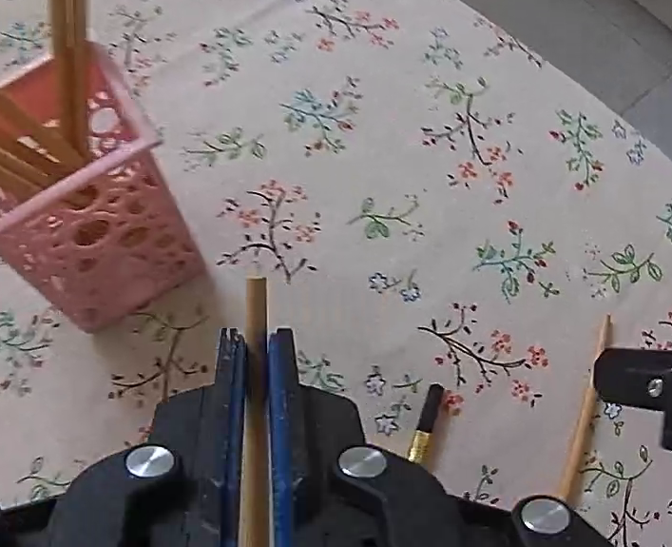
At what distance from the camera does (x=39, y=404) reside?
247 millimetres

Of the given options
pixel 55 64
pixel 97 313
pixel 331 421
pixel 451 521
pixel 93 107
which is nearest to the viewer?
pixel 451 521

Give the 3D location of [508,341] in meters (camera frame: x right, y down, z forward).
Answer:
(0.079, 0.032, 0.259)

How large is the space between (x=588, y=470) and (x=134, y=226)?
21.9 cm

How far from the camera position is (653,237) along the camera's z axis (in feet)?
0.913

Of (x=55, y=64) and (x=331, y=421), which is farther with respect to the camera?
(x=55, y=64)

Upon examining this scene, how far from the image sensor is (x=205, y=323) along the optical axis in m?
0.265

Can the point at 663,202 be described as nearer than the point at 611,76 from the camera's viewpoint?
Yes

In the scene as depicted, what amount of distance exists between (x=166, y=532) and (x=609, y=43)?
2.672 ft

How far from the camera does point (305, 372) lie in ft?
0.836

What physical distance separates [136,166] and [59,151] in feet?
0.142

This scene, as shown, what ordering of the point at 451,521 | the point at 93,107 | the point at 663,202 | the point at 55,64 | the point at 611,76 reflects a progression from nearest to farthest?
the point at 451,521 → the point at 55,64 → the point at 93,107 → the point at 663,202 → the point at 611,76

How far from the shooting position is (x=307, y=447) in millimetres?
88

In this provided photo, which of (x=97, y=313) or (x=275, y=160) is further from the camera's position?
(x=275, y=160)

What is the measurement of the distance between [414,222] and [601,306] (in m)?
0.102

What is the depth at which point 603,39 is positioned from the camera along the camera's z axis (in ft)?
2.283

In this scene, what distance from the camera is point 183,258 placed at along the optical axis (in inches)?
10.12

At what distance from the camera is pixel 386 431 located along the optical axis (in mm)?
243

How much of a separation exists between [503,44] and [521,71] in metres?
0.024

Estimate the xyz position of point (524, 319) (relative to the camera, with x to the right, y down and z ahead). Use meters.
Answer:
(0.088, 0.022, 0.263)

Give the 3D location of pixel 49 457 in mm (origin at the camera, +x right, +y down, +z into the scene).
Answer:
(-127, 88, 236)

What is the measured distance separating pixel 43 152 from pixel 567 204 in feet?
0.830

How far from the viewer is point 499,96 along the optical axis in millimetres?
318
